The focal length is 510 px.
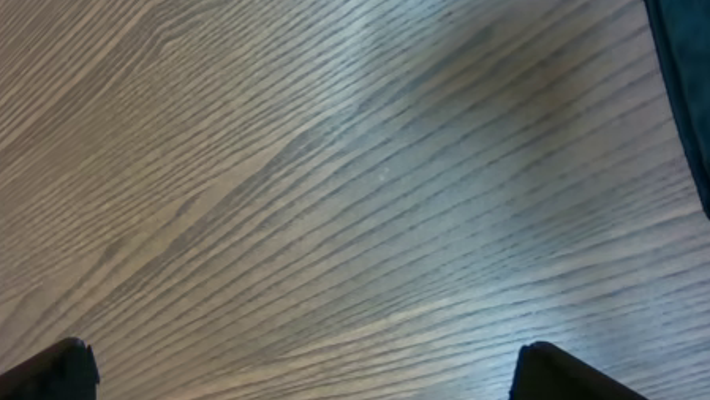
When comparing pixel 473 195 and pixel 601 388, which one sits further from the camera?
pixel 473 195

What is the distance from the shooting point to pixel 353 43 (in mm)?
258

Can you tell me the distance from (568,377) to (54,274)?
37.3 cm

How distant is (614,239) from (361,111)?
0.463 ft

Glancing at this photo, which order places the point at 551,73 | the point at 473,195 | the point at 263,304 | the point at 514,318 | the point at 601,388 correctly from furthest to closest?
the point at 263,304 > the point at 514,318 > the point at 473,195 > the point at 551,73 > the point at 601,388

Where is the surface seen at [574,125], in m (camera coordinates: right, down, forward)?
(0.103, -0.035, 0.252)

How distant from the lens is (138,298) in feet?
1.138

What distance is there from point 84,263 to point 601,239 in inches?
12.73

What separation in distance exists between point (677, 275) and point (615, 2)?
136 millimetres

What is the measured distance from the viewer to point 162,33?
0.902 feet

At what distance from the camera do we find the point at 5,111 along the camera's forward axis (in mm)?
314

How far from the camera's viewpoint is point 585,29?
0.237 metres

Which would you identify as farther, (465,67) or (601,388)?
(465,67)

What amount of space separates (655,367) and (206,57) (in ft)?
0.959

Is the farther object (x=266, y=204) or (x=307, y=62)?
(x=266, y=204)

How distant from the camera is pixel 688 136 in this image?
24.3 centimetres

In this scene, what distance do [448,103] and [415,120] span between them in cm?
1.8

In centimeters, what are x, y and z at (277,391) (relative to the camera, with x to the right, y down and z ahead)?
(-5.3, 13.0, 35.0)

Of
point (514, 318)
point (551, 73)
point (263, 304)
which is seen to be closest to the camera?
point (551, 73)

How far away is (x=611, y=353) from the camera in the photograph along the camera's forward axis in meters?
0.291

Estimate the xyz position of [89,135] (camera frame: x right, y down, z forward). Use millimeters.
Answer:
(-168, -41, 308)

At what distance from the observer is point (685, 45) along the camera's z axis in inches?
8.96

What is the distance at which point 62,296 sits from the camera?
362 millimetres
